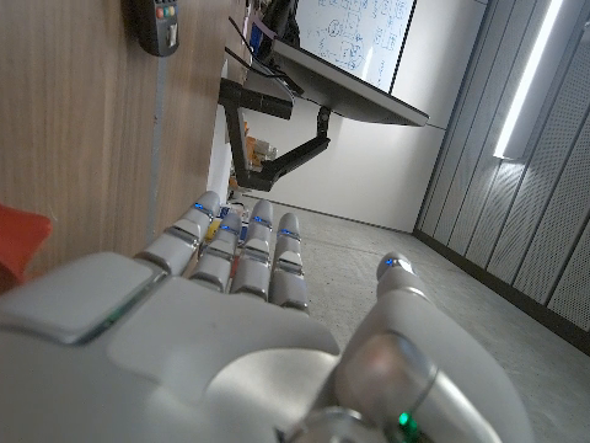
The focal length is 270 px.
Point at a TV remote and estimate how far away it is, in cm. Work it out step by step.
Location: (155, 25)
Edges: (134, 28), (177, 28)
Span in the image = 177 - 134 = 43 px
Actual span ≈ 3.0 cm
Depth = focal length * actual span / span in the image = 270 * 3.0 / 43 = 18.8 cm
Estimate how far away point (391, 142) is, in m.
2.255
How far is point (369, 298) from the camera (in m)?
1.114
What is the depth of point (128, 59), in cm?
20.2
